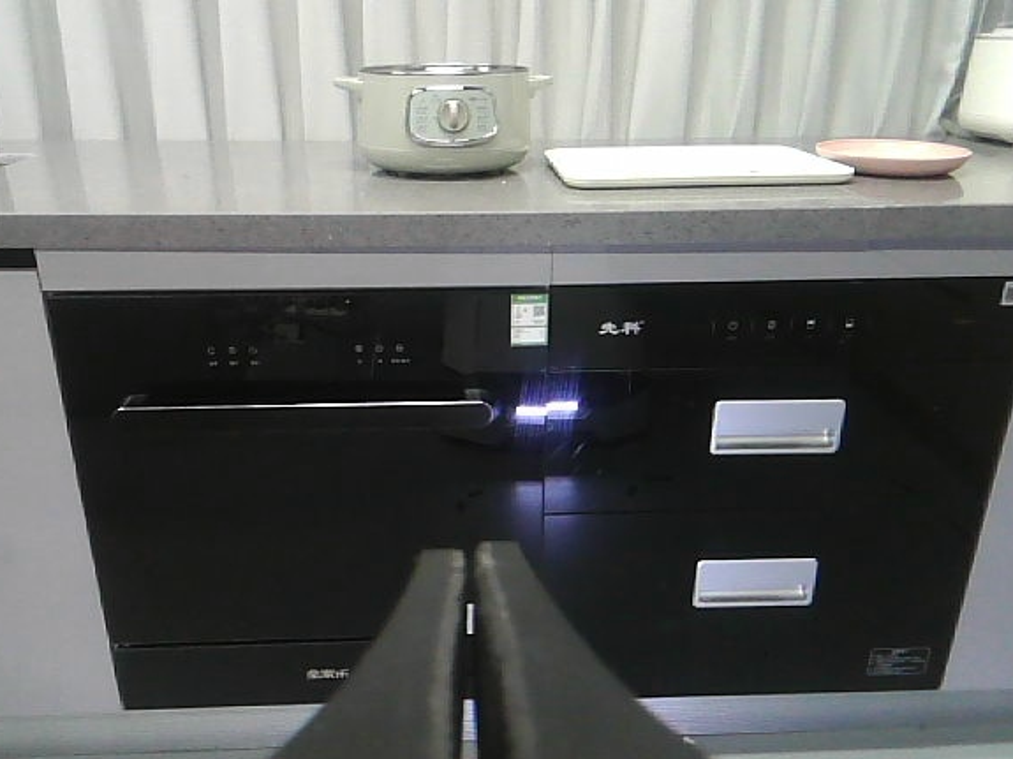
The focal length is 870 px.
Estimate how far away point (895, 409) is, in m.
1.062
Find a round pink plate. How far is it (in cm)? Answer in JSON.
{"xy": [931, 157], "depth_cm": 113.8}
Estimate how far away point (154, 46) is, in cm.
150.1
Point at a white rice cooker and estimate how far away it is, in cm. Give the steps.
Pixel: (430, 118)
Opposite edges: (358, 118), (529, 118)
Apparent span = 529 - 358 = 171 px
Actual span ≈ 23.0 cm
Depth = focal length · actual span / apparent span = 870 · 23.0 / 171 = 117.0 cm
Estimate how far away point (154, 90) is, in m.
1.532
